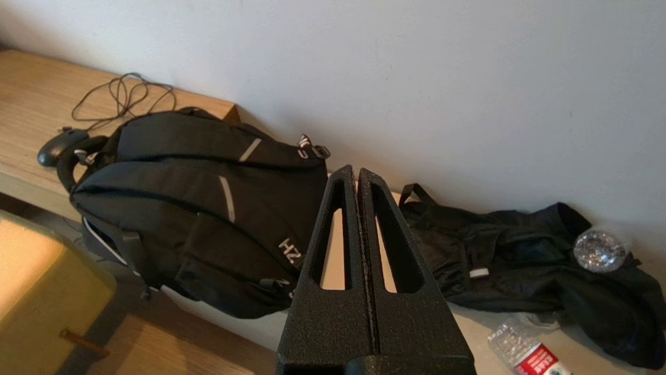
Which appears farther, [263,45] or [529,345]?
[263,45]

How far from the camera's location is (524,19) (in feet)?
1.621

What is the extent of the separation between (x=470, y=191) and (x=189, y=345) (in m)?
1.034

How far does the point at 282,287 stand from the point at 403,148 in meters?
0.374

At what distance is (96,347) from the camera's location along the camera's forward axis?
1.173m

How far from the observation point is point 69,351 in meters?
1.102

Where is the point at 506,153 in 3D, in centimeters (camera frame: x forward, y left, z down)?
(66.9, -31.4, -6.1)

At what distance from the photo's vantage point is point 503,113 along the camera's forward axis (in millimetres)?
612

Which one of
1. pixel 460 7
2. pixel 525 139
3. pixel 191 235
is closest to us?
pixel 460 7

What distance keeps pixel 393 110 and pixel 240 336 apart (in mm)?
932

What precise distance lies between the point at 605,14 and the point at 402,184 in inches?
18.59

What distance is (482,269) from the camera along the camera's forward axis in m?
0.656

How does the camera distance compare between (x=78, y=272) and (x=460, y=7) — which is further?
(x=78, y=272)

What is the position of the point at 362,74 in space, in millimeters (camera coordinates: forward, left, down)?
(661, -53, -202)

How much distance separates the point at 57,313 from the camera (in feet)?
3.298

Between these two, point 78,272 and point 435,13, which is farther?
point 78,272

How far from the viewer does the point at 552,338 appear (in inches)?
26.12

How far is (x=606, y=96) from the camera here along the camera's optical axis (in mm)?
528

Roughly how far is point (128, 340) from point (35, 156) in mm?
753

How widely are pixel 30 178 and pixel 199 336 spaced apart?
734 millimetres

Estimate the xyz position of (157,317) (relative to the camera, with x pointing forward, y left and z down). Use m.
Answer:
(1.281, 0.622, 0.461)

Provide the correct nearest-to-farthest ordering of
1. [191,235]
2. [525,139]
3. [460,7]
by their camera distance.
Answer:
[460,7] < [191,235] < [525,139]

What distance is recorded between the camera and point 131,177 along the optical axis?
1.928ft
